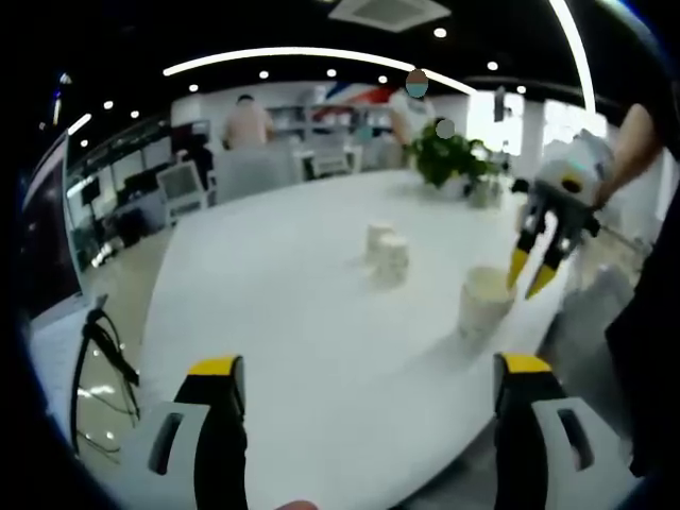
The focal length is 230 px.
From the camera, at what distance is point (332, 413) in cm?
21.5

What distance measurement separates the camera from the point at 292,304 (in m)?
0.372

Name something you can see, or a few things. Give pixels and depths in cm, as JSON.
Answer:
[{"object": "bench", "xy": [298, 319], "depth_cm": 34.4}]

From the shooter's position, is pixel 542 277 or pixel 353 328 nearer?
pixel 542 277

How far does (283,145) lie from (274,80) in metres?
4.396

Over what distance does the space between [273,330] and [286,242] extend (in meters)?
0.296

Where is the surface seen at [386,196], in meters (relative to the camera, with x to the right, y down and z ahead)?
(0.098, -0.268, 0.905)

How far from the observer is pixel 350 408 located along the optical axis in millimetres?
221

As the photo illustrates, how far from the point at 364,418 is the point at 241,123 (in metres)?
2.463

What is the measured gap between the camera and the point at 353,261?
0.486 meters

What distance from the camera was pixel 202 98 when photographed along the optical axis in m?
2.855

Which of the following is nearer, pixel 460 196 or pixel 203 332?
pixel 203 332

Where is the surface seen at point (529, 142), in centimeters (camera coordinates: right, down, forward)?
(363.9, -256.8, 340.8)

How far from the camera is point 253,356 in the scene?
27.6 centimetres

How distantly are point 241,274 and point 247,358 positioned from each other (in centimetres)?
22.9

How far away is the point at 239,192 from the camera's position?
3.234 ft

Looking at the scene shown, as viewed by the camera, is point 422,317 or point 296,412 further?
point 422,317

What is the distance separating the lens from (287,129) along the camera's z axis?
13.515 feet
